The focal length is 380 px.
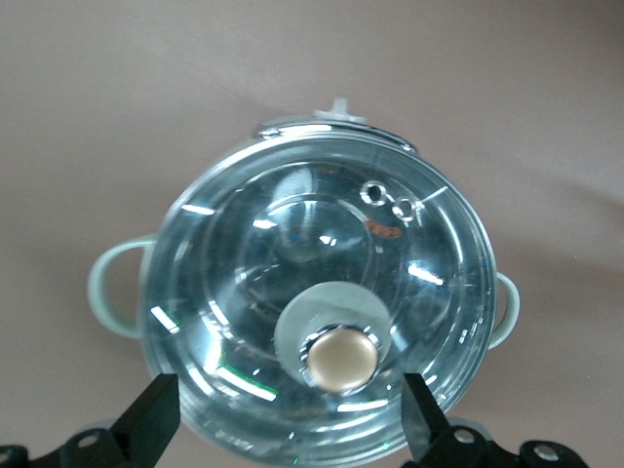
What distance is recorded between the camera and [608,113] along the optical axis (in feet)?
1.269

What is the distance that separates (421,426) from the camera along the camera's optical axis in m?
0.121

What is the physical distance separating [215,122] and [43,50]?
0.148 meters

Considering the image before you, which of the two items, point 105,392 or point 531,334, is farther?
point 531,334

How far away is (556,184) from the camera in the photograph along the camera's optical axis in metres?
0.399

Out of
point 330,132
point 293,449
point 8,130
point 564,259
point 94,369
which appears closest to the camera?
point 330,132

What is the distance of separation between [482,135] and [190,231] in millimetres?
299

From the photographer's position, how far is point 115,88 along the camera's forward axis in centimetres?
32.5

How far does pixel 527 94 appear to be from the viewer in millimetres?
371

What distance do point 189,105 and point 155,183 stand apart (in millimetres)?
78

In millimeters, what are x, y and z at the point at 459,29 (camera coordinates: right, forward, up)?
(135, 349, 194)

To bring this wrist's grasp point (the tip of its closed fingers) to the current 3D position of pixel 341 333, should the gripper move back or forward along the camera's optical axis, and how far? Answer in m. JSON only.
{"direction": "forward", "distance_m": 0.028}

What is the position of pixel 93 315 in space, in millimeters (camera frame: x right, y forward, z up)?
(-221, 373, -77)

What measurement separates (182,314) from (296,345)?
0.094m

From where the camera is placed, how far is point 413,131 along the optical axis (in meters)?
0.367

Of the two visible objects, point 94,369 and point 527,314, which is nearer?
point 94,369

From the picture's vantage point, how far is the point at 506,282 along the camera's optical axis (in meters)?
0.308

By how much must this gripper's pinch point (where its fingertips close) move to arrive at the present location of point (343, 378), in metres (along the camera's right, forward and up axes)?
(0.025, 0.031, -0.011)

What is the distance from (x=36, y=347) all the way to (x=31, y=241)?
11.0 cm

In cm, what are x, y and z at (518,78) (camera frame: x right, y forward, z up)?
(19.9, 36.6, 15.6)

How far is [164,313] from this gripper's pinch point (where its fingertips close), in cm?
11.7

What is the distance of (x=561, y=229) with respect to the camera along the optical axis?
16.26 inches

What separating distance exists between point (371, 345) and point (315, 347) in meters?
0.029

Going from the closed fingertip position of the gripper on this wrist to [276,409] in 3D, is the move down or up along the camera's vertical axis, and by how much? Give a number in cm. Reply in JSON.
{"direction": "down", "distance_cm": 5.5}

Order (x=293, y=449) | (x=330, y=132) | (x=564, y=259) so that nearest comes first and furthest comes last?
(x=330, y=132) → (x=293, y=449) → (x=564, y=259)

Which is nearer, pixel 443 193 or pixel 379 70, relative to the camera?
pixel 443 193

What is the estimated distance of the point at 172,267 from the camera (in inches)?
9.34
